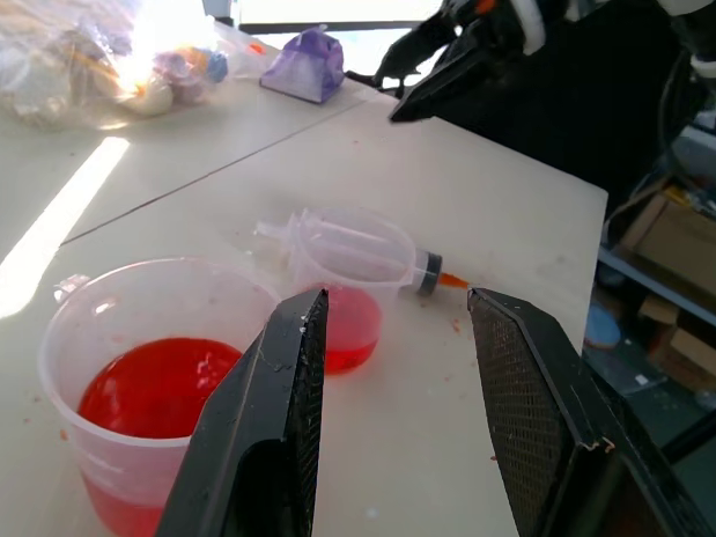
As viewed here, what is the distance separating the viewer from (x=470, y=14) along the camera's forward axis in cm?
30.7

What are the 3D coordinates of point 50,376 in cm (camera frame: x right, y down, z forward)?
(-11.0, 3.9, 16.1)

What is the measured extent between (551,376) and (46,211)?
41.7 centimetres

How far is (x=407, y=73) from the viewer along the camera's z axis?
0.373 meters

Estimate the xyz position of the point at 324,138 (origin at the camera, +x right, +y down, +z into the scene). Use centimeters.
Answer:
(-4.4, -16.7, 58.4)

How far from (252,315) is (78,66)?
40.0 cm

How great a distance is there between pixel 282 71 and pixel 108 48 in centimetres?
23.4

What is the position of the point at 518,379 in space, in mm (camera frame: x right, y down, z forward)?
(26, 18, 75)

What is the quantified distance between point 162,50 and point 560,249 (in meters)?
0.500

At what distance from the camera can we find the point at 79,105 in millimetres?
458

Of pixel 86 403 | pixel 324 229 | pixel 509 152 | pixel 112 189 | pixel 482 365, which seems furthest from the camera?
pixel 509 152

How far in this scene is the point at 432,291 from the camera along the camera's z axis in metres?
0.388

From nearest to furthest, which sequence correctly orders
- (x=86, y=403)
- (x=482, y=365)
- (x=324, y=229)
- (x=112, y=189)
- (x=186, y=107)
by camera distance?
(x=482, y=365) → (x=86, y=403) → (x=324, y=229) → (x=112, y=189) → (x=186, y=107)

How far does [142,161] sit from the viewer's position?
0.450 metres

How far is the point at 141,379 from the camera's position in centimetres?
21.9

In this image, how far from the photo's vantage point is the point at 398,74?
0.373 m

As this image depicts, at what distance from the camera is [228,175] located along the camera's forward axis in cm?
46.7

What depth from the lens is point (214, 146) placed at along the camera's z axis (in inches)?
19.86

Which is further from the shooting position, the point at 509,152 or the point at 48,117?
the point at 509,152

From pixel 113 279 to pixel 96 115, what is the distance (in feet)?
1.167

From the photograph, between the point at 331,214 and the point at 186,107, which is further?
the point at 186,107

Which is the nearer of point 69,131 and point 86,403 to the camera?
point 86,403

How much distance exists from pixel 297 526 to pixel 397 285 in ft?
0.700
